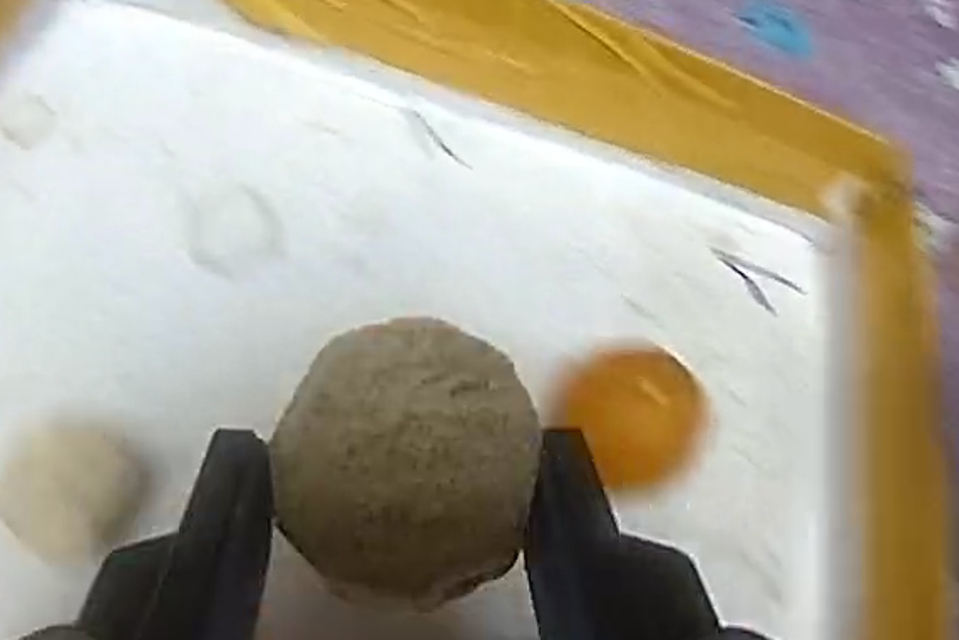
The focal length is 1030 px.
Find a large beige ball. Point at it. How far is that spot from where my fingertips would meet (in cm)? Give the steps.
Where the fingertips would meet: pixel (388, 459), depth ≈ 13.1 cm
Large beige ball: pixel (402, 448), depth ≈ 10.4 cm
Ahead = object depth − fingertip depth = 10.4 − 13.1 = -2.7 cm
Right of the fingertips ≈ 0.1 cm
Down from the fingertips ≈ -0.8 cm
Straight-line distance = √(ahead² + right² + down²) = √((-2.7)² + 0.1² + (-0.8)²) = 2.8 cm
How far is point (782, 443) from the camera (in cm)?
22.8
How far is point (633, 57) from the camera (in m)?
0.247
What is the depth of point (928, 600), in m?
0.170
